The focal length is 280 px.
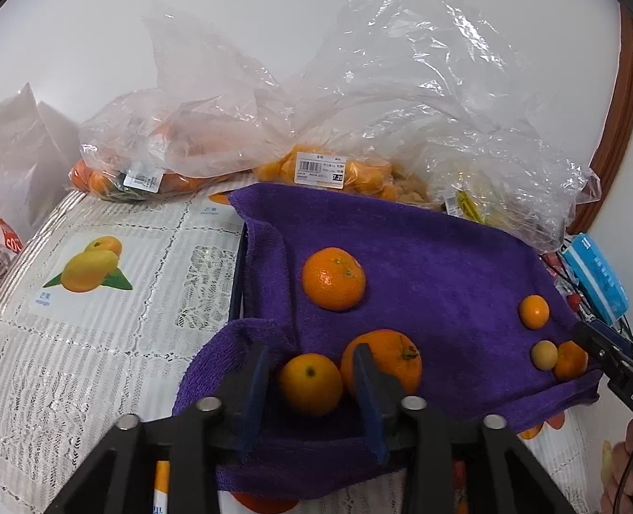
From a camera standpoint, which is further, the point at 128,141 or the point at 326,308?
the point at 128,141

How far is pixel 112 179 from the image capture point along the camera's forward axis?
8.28 inches

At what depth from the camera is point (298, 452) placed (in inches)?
3.42

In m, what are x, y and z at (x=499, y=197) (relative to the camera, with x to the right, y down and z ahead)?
(0.220, -0.076, 0.279)

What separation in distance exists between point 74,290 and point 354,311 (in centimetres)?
21.3

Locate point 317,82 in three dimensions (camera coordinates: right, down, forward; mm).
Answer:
(2, -138, 189)

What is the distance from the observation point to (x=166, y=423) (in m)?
0.064

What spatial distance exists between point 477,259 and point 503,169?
10.9 centimetres

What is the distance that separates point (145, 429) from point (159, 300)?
4.77 inches

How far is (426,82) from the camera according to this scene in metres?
0.132

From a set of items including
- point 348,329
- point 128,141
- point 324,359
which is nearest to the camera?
point 324,359

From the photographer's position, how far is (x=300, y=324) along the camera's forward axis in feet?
0.565

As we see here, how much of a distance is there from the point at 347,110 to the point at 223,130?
0.112 metres

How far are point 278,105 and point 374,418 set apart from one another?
20.1 cm

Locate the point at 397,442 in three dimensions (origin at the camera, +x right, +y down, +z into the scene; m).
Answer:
(0.022, 0.049, 0.060)

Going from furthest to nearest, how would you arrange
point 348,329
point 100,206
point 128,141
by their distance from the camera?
1. point 100,206
2. point 128,141
3. point 348,329

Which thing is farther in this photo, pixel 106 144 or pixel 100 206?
pixel 100 206

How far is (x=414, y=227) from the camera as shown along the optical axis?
26.6cm

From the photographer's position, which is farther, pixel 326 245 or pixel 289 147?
pixel 326 245

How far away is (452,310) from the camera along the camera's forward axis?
8.37 inches

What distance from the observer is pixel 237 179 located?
11.69 inches

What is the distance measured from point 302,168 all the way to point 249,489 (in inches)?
11.54

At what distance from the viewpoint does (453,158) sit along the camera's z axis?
0.267 metres
